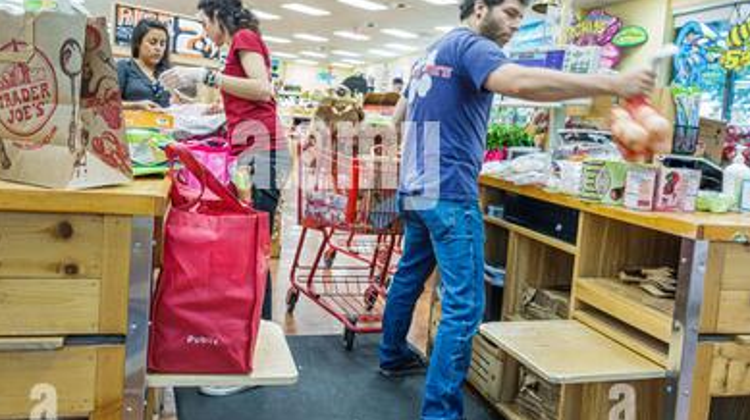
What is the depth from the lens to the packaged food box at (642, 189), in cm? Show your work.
Edges: (640, 163), (640, 210)
Physical size across the line of sight ≈ 13.5 cm
Size in pixels = 210 - 163 = 47 px
Focal length ≈ 620 px
Distance = focal length · physical size / size in pixels = 620 · 13.5 / 47 = 178.1 cm
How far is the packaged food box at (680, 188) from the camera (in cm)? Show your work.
Edges: (656, 188), (699, 188)
Physical size across the line of sight ≈ 12.5 cm
Size in pixels = 699 - 656 = 43 px
Distance = focal length · physical size / size in pixels = 620 · 12.5 / 43 = 180.2 cm
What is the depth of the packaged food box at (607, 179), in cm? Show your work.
Edges: (580, 181), (626, 181)
Physical size across the line of sight ≈ 14.2 cm
Size in pixels = 626 - 580 = 46 px
Distance = focal length · physical size / size in pixels = 620 · 14.2 / 46 = 191.4 cm
